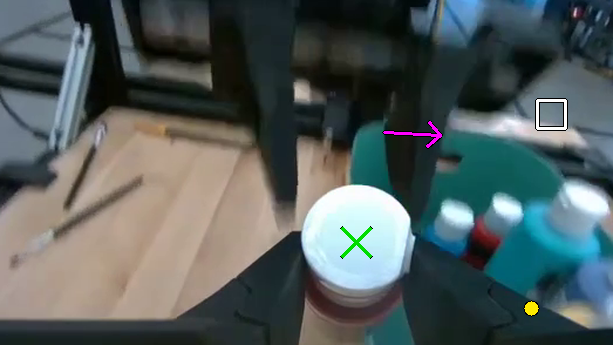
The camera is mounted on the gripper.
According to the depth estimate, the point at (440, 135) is 5.7 inches from the camera.
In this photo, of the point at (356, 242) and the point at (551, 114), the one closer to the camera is the point at (356, 242).
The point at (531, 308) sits 2.4 inches from the camera.
